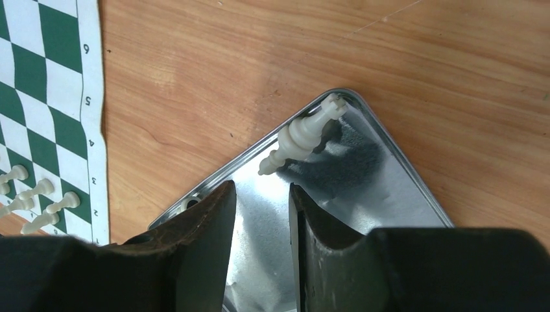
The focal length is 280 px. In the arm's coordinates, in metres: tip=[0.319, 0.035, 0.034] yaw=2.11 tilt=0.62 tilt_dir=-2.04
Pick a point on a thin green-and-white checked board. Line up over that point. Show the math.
Thin green-and-white checked board: at (52, 142)
Where the gripper would land: (272, 175)
Gap right in the picture ≈ -0.209 m
Gap up in the picture ≈ -0.004 m
Picture right, in the arm's axes = (cos(yaw), sin(yaw)) = (cos(2.11), sin(2.11)) = (-0.513, 0.858)
Picture up, in the arm's axes = (-sin(yaw), cos(yaw)) = (-0.858, -0.513)
Move = gap right * picture right + gap up * picture up = -0.209 * (-0.513, 0.858) + (-0.004) * (-0.858, -0.513) = (0.111, -0.177) m
Goal = tip + move = (0.319, 0.035) + (0.111, -0.177) = (0.430, -0.142) m
Length of the move = sqrt(0.111^2 + (-0.177)^2) = 0.209 m
Lined up before moving (within 0.02 m)? 0.209 >= 0.02, so no
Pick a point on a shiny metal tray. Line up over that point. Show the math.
Shiny metal tray: at (358, 177)
Where the gripper would land: (272, 175)
Gap right in the picture ≈ 0.048 m
Gap up in the picture ≈ 0.006 m
Picture right, in the arm's axes = (cos(yaw), sin(yaw)) = (cos(2.11), sin(2.11)) = (-0.513, 0.858)
Picture up, in the arm's axes = (-sin(yaw), cos(yaw)) = (-0.858, -0.513)
Move = gap right * picture right + gap up * picture up = 0.048 * (-0.513, 0.858) + 0.006 * (-0.858, -0.513) = (-0.030, 0.038) m
Goal = tip + move = (0.319, 0.035) + (-0.030, 0.038) = (0.289, 0.073) m
Length of the move = sqrt((-0.030)^2 + 0.038^2) = 0.048 m
Lined up before moving (within 0.02 m)? 0.048 >= 0.02, so no
